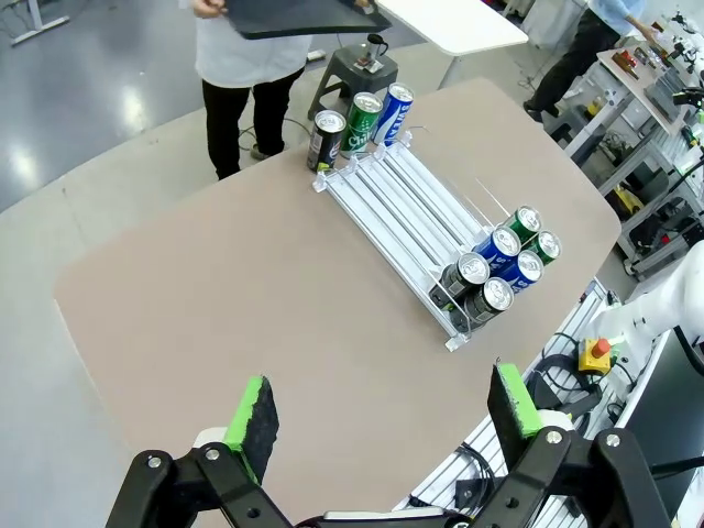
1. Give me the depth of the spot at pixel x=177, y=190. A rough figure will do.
1.6 meters.
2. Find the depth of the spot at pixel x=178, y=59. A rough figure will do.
About 2.0 meters.
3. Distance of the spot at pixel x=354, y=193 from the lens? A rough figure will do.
Roughly 0.7 meters.
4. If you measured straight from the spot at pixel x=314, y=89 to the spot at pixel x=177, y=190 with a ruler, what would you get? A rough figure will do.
Straight line: 1.0 meters.
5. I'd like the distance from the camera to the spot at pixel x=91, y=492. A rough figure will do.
About 1.0 meters from the camera.
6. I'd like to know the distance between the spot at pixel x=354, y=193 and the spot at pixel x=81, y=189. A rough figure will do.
It comes to 1.5 meters.
